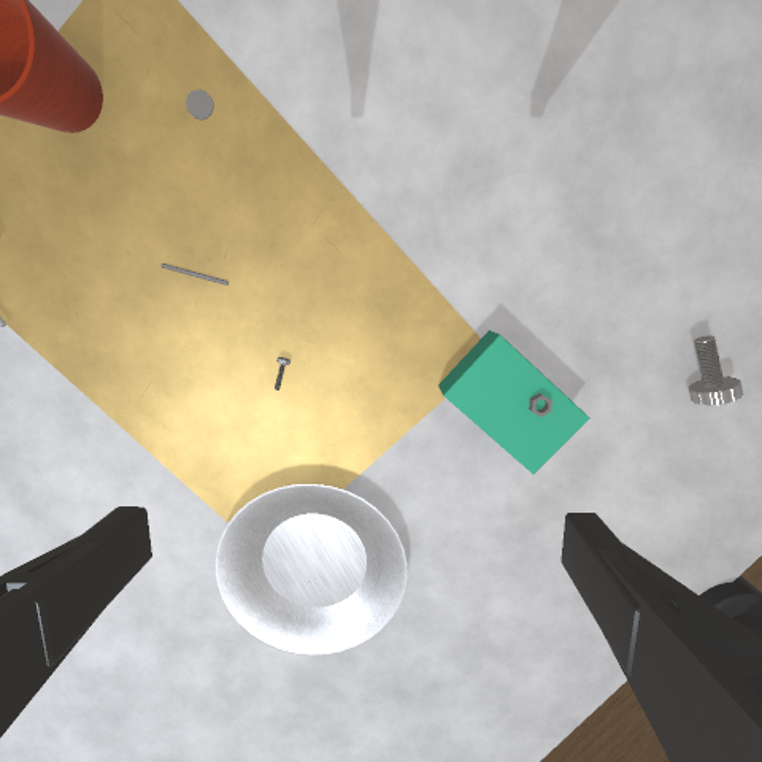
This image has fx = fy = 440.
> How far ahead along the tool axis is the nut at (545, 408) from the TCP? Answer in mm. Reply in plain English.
Ignoring sideways offset, the nut at (545, 408) is ahead of the fingertips along the tool axis by 255 millimetres.
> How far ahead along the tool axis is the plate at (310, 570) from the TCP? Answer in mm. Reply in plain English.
Ignoring sideways offset, the plate at (310, 570) is ahead of the fingertips along the tool axis by 293 millimetres.
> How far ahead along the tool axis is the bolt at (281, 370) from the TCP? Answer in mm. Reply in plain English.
Ignoring sideways offset, the bolt at (281, 370) is ahead of the fingertips along the tool axis by 290 millimetres.
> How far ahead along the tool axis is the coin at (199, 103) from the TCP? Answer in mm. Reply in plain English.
Ignoring sideways offset, the coin at (199, 103) is ahead of the fingertips along the tool axis by 296 millimetres.
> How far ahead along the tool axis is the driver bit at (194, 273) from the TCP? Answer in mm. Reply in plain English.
Ignoring sideways offset, the driver bit at (194, 273) is ahead of the fingertips along the tool axis by 293 millimetres.
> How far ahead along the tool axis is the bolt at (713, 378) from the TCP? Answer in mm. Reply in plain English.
Ignoring sideways offset, the bolt at (713, 378) is ahead of the fingertips along the tool axis by 281 millimetres.
